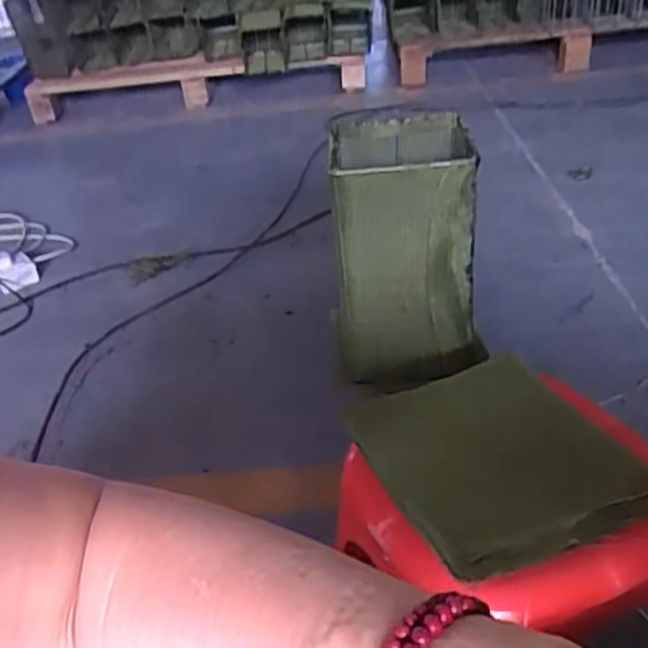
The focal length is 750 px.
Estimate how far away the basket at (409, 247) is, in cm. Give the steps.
Endpoints: (402, 112), (412, 383)
True size ≈ 30.4 cm
Apparent size = √((412 − 402)² + (383 − 112)²) = 271 px
Depth = focal length × true size ÷ apparent size = 750 × 30.4 ÷ 271 = 84.1 cm
